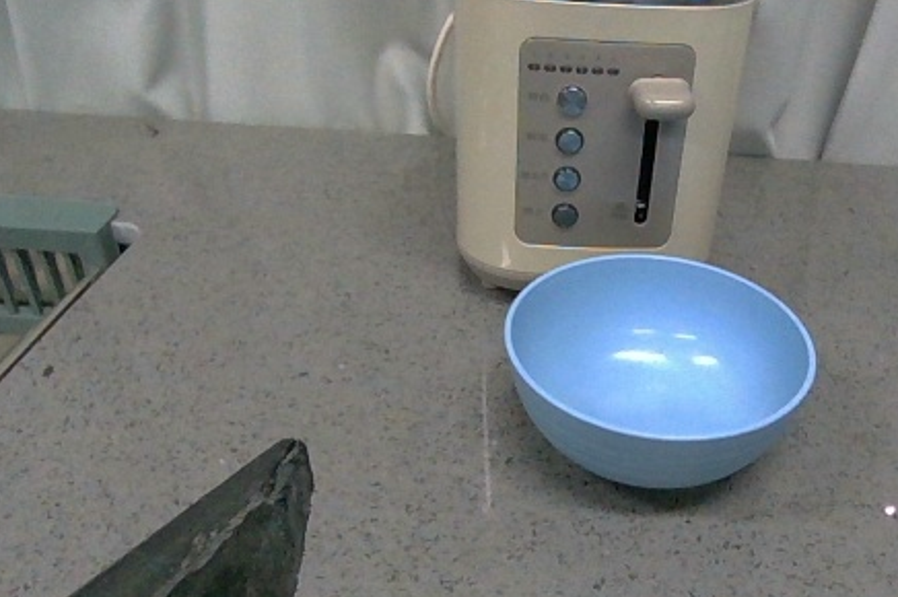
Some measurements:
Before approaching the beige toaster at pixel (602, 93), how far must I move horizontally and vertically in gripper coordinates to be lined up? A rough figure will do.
1cm right / 4cm down
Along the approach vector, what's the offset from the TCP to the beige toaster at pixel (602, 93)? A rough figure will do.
33cm
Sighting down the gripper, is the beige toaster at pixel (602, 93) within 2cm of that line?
no
